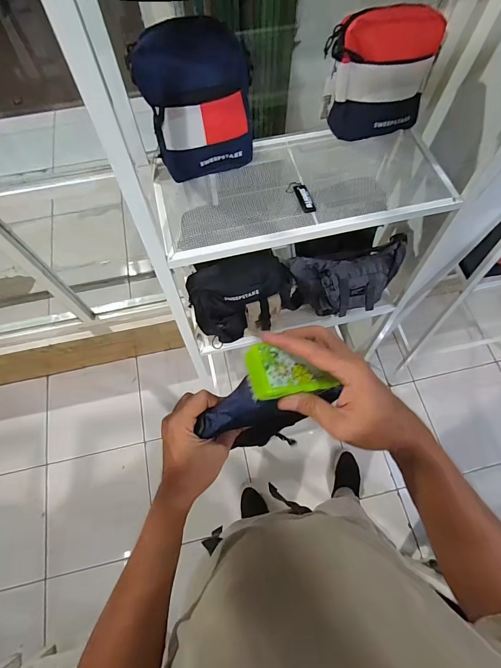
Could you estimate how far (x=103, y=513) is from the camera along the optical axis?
1337 mm

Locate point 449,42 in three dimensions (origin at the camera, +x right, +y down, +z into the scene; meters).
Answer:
(0.336, -0.492, 0.566)

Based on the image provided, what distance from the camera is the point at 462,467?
1396 mm

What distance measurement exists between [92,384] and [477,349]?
1.691 metres

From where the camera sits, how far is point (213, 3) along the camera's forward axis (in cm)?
78.0

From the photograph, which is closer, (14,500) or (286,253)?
(286,253)

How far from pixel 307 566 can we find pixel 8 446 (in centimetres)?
155.4

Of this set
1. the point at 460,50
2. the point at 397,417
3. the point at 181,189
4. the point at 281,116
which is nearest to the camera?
the point at 397,417

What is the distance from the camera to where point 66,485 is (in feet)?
4.369

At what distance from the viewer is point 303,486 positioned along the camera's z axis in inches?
52.98

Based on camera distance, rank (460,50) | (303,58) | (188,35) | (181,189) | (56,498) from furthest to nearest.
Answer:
(56,498) → (303,58) → (181,189) → (460,50) → (188,35)

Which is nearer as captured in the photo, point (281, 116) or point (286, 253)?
point (286, 253)

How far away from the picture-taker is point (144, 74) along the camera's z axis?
1.670 ft

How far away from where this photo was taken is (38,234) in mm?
1946

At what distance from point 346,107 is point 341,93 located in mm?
25

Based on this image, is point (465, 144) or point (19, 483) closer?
point (465, 144)

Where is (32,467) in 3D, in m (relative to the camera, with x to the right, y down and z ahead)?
(-0.880, 0.540, 1.358)

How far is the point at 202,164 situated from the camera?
59.5cm

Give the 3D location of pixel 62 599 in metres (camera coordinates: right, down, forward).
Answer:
(-0.679, 0.962, 1.216)

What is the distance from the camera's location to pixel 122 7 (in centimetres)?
54.5

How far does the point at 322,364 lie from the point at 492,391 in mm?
1510

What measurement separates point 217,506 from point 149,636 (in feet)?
3.199

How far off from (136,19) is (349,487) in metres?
1.462
